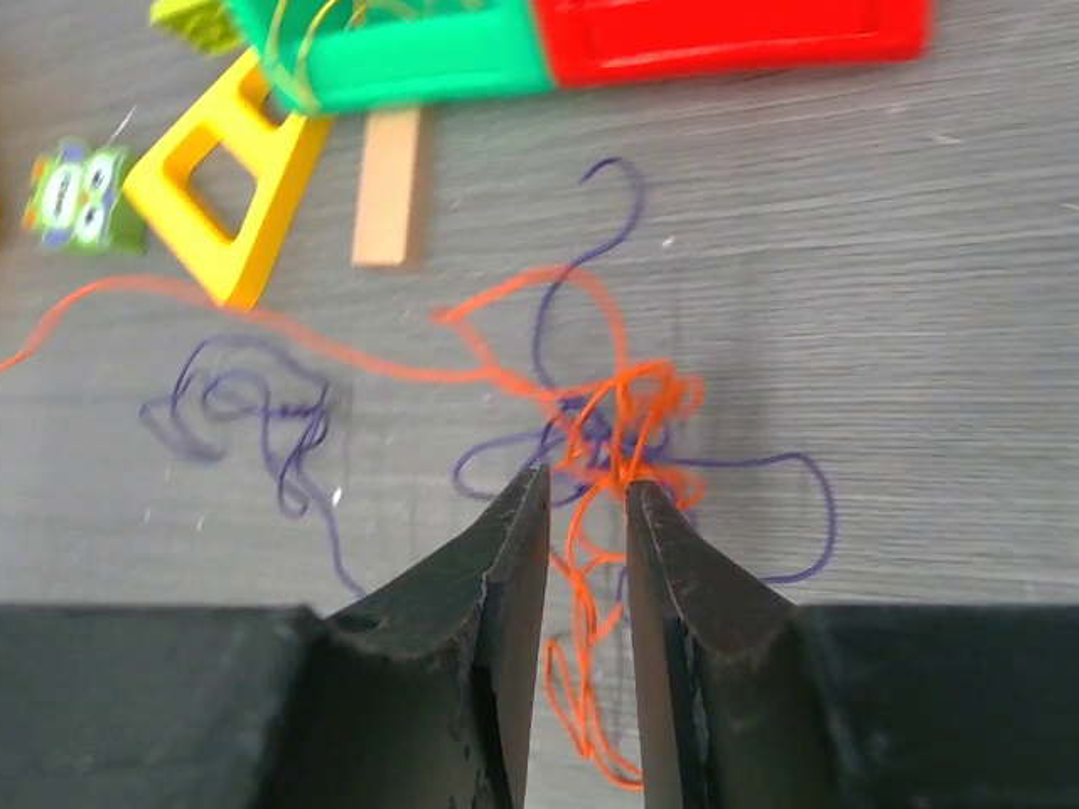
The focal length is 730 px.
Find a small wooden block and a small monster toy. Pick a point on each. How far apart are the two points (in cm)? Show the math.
Small wooden block: pixel (388, 192), depth ≈ 29.5 cm
Small monster toy: pixel (81, 218), depth ≈ 35.5 cm
Gap across the image ≈ 16.9 cm
Depth gap = 35.5 - 29.5 = 6.0 cm
Total distance = √(gap across the image² + depth gap²) = √(16.9² + 6.0²) = 17.9 cm
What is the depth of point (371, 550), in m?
0.301
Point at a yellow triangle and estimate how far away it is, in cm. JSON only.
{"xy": [230, 260], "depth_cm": 32.0}
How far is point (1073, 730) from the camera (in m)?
0.031
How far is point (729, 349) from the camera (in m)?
0.253
